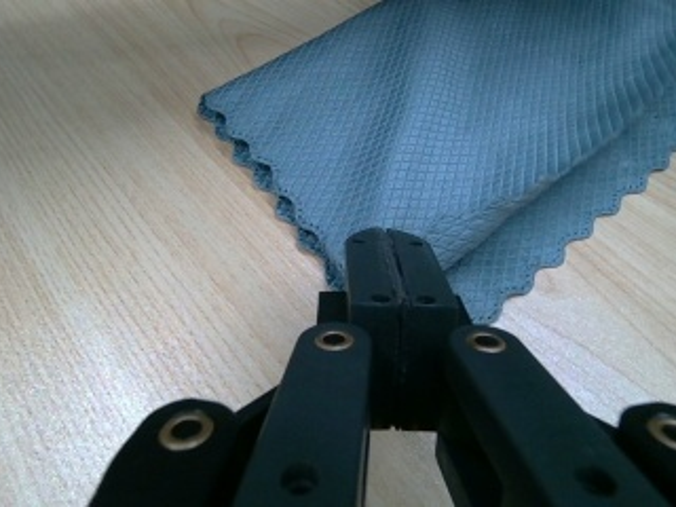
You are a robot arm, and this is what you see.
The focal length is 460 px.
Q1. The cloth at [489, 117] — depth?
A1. Approximately 157 mm

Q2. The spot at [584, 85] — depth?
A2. Approximately 164 mm

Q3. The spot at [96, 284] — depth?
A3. Approximately 128 mm

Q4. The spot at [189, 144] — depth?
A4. Approximately 156 mm

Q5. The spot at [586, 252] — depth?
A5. Approximately 128 mm

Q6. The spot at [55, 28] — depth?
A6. Approximately 197 mm

